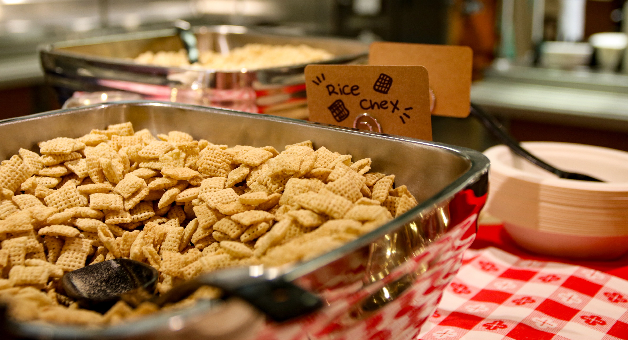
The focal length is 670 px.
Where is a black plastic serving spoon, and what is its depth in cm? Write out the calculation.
Pixel: (144, 283)
Edges: (61, 279), (321, 302)
Size in pixels = √((321 - 61)² + (302 - 279)²) = 261 px
Real size ≈ 13.7 cm
Depth = focal length · real size / size in pixels = 670 · 13.7 / 261 = 35.2 cm
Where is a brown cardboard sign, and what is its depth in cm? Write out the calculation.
Pixel: (370, 97)
Edges: (306, 86), (428, 106)
Size in pixels = √((428 - 306)² + (106 - 86)²) = 124 px
Real size ≈ 8.6 cm
Depth = focal length · real size / size in pixels = 670 · 8.6 / 124 = 46.5 cm
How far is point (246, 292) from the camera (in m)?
0.262
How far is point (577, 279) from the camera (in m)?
0.491
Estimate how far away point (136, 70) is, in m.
0.609
